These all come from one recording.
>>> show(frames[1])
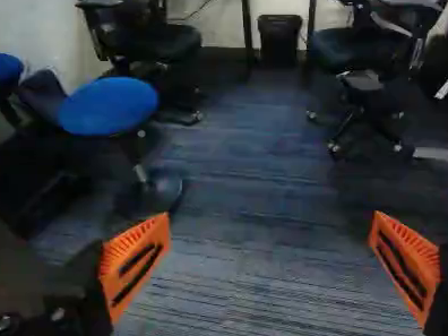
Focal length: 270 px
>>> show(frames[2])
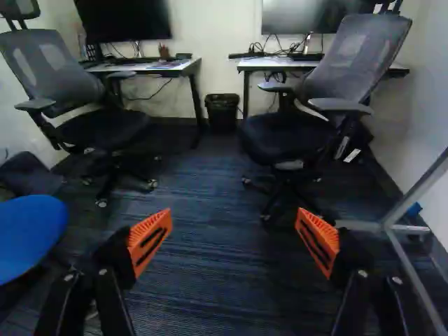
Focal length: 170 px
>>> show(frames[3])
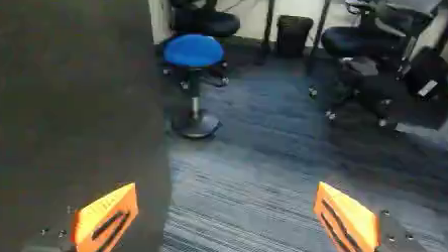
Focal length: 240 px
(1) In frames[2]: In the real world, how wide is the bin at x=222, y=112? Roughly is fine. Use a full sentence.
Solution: Edge to edge, the bin at x=222, y=112 spans 32 cm.
